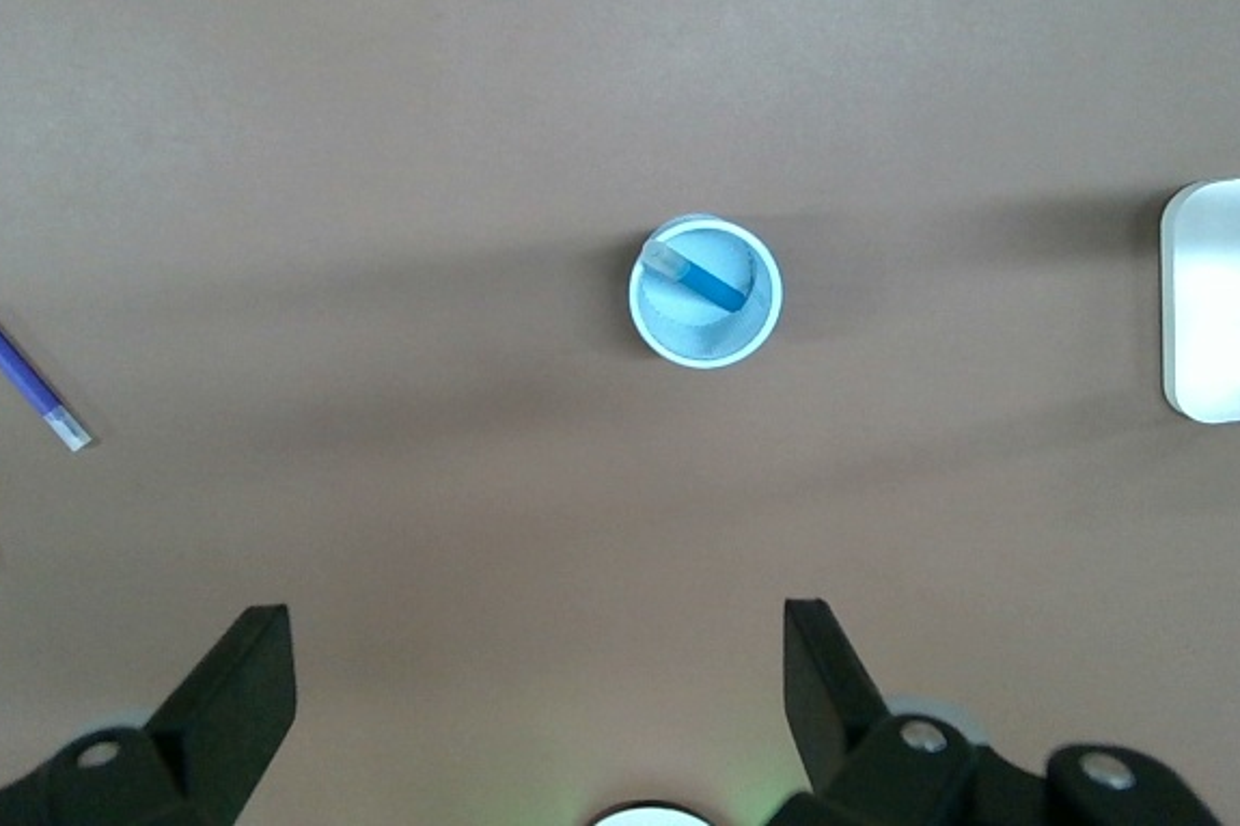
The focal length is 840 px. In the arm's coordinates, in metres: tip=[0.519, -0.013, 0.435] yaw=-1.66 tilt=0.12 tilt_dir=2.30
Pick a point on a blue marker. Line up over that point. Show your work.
Blue marker: pixel (663, 259)
Spot straight below the gripper: (624, 268)
Error right in the picture ≈ 0.028 m
Error up in the picture ≈ 0.006 m
Picture right, in the arm's axes = (cos(yaw), sin(yaw)) = (cos(-1.66), sin(-1.66)) = (-0.089, -0.996)
Picture up, in the arm's axes = (-sin(yaw), cos(yaw)) = (0.996, -0.089)
Move = error right × picture right + error up × picture up = 0.028 × (-0.089, -0.996) + 0.006 × (0.996, -0.089) = (0.003, -0.028) m
Goal = tip + move = (0.519, -0.013) + (0.003, -0.028) = (0.522, -0.041) m
Length of the move = √(0.003² + (-0.028)²) = 0.028 m
Lined up before the move (within 0.02 m)? 0.028 ≥ 0.02, so no
